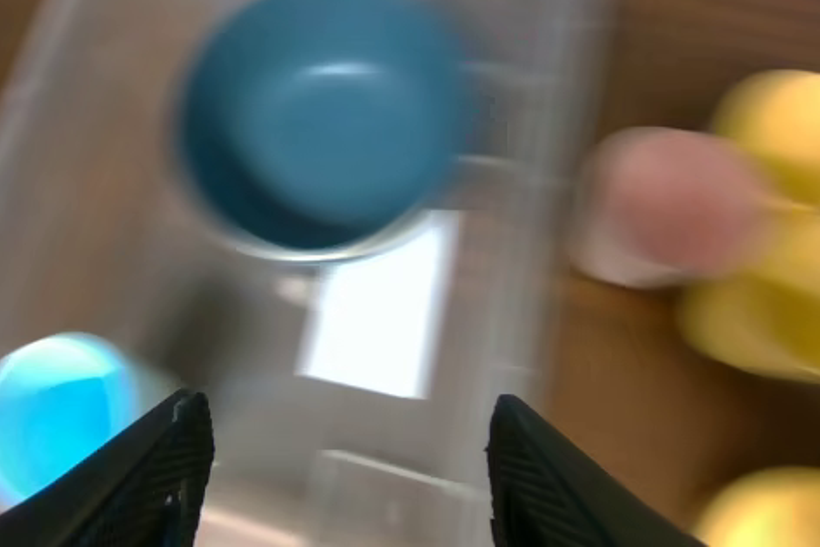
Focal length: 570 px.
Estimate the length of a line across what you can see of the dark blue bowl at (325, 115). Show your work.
True span ≈ 16.7 cm
Opposite edges: (179, 115), (471, 115)
Apparent span = 471 - 179 = 292 px
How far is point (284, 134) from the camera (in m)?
0.380
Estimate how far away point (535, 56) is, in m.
0.407
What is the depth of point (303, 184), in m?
0.372
